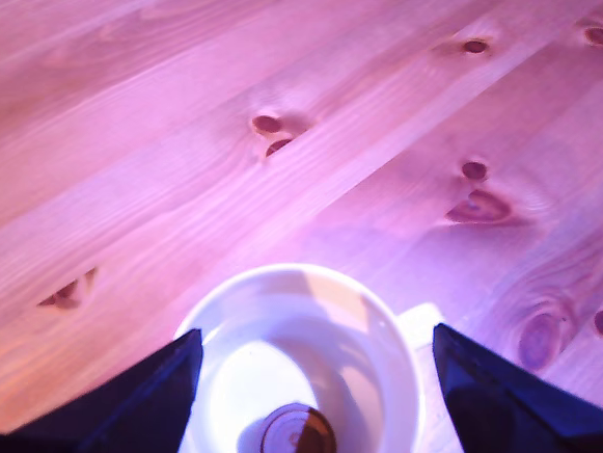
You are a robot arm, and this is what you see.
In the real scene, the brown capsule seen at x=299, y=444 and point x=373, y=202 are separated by 145 mm, point to point.
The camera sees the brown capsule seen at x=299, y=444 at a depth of 171 mm.
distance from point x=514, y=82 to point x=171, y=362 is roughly 313 mm
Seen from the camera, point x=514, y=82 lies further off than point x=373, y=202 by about 56 mm.
